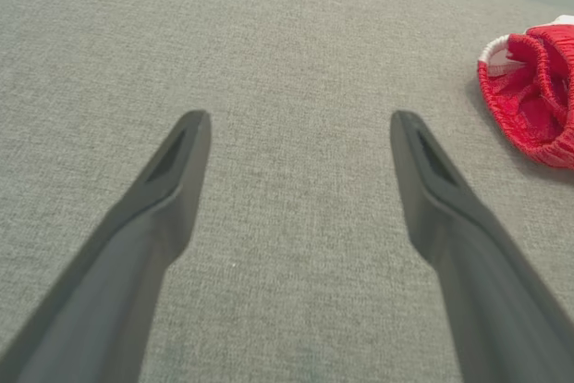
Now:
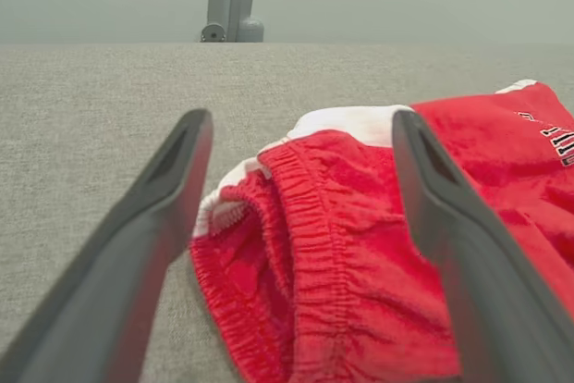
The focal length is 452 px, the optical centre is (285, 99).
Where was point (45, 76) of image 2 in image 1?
out of view
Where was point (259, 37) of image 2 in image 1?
hidden
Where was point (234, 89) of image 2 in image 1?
[482, 10]
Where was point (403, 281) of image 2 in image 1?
out of view
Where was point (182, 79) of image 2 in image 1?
out of view
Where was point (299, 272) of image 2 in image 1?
out of view
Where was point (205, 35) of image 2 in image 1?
out of view
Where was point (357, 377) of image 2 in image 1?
out of view
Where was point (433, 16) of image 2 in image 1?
out of view
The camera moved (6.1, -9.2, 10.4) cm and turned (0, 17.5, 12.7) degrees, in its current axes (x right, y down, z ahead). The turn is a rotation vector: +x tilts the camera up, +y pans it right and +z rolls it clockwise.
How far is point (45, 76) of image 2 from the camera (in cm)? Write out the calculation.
Same point in image 1: out of view, so can't triangulate
Depth by eye ≈ 29.8 cm
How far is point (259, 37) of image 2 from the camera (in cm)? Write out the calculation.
Same point in image 1: hidden, so can't triangulate
Depth by eye ≈ 72.7 cm
